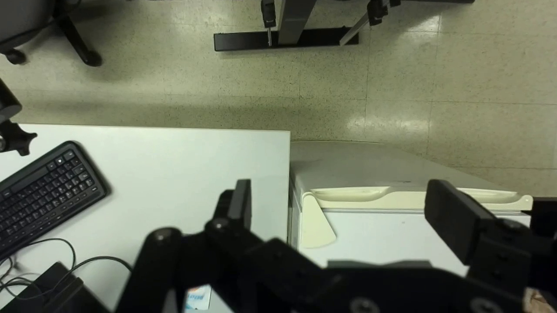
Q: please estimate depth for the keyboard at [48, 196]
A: About 82.1 centimeters
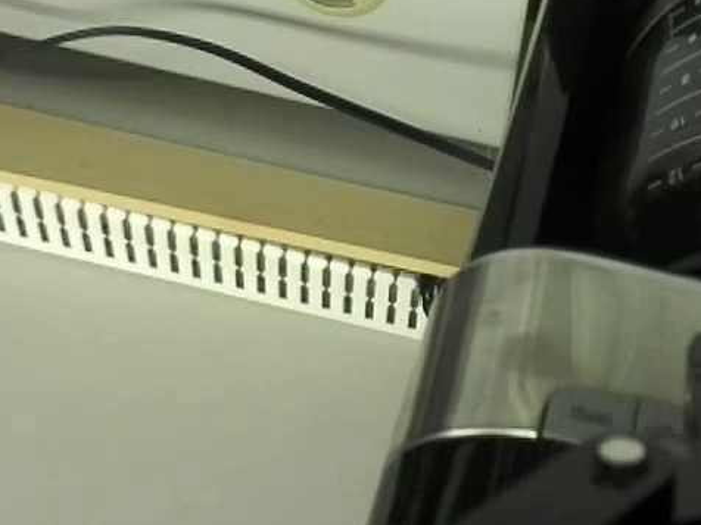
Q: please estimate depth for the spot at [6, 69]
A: About 80.0 centimeters
